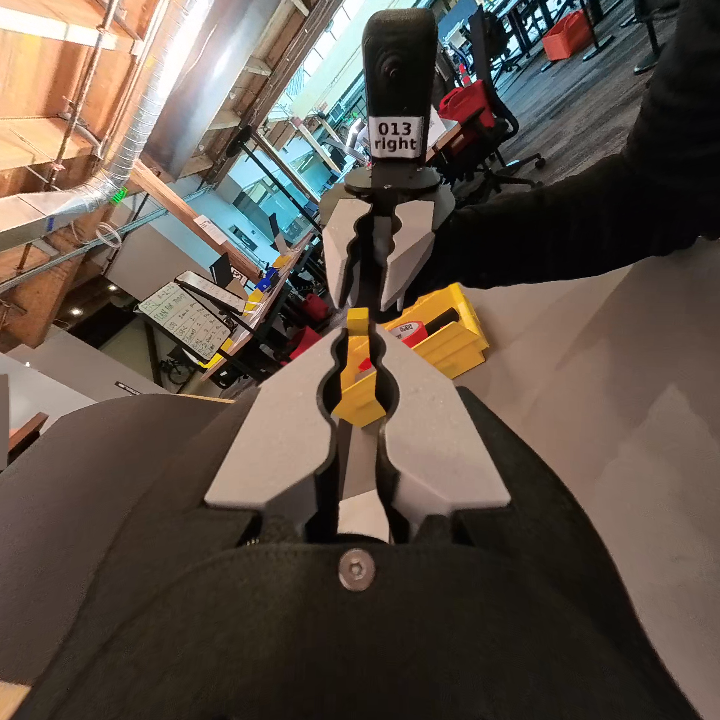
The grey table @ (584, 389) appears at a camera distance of 0.339 m.
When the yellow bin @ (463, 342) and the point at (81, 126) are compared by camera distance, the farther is the point at (81, 126).
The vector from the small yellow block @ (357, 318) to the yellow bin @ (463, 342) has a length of 0.335 m.
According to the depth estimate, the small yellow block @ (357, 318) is 0.141 m from the camera.
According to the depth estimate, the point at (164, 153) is 3.930 m from the camera.
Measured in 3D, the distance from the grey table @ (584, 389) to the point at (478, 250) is 0.200 m.
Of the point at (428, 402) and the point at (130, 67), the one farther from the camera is the point at (130, 67).
